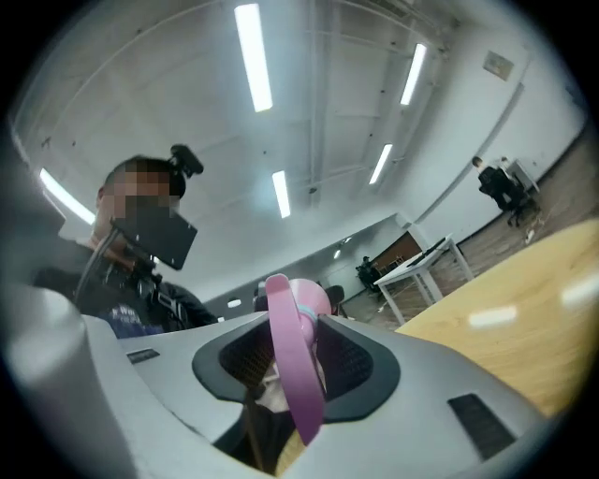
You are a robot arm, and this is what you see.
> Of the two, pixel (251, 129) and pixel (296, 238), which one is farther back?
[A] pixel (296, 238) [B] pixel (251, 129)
A
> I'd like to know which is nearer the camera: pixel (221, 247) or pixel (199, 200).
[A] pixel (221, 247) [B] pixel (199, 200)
B
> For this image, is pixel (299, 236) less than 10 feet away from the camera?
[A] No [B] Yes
A
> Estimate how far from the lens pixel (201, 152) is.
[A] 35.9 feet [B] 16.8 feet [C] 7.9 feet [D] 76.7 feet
C
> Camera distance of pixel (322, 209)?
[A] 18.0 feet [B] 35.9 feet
A
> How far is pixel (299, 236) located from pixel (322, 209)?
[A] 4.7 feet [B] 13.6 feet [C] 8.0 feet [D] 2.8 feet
A
